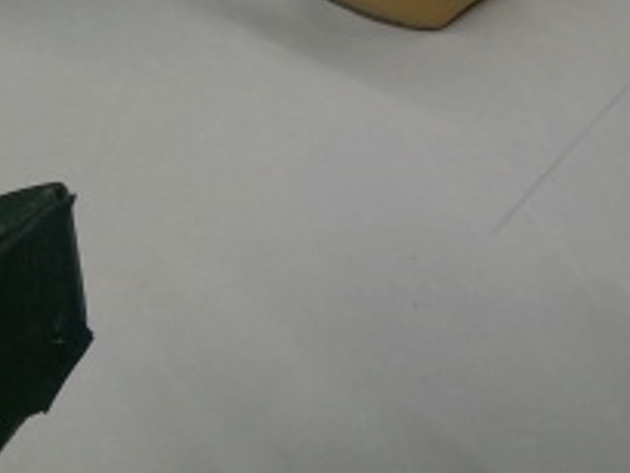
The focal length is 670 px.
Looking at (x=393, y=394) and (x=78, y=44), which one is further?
(x=78, y=44)

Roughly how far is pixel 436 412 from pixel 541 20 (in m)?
0.16

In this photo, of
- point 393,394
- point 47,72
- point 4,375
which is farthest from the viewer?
point 47,72

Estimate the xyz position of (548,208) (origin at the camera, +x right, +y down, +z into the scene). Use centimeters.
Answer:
(6.1, -0.7, 17.1)

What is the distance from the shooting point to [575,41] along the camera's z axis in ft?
0.72

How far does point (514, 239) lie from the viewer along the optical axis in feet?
0.54

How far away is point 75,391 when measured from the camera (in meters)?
0.15

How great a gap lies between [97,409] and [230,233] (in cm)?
5.4

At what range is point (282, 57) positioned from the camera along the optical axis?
229 millimetres

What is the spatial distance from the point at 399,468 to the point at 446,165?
87 millimetres

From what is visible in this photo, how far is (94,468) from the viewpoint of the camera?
137mm

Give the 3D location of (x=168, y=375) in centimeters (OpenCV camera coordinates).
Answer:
(-3.2, 3.0, 14.9)

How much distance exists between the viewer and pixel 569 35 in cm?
22.2

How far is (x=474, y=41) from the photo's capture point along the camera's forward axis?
22.4cm

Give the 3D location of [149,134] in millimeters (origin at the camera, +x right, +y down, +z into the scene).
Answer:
(-51, -32, 207)

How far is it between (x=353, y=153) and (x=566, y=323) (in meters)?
0.08

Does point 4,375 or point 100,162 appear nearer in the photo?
point 4,375

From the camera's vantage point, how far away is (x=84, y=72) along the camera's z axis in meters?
0.23

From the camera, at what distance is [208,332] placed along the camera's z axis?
0.16 meters

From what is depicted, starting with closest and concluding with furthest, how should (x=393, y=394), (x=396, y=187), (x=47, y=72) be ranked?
1. (x=393, y=394)
2. (x=396, y=187)
3. (x=47, y=72)

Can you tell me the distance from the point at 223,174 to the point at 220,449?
0.267 feet

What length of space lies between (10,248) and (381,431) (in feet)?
0.28

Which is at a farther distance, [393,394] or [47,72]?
[47,72]
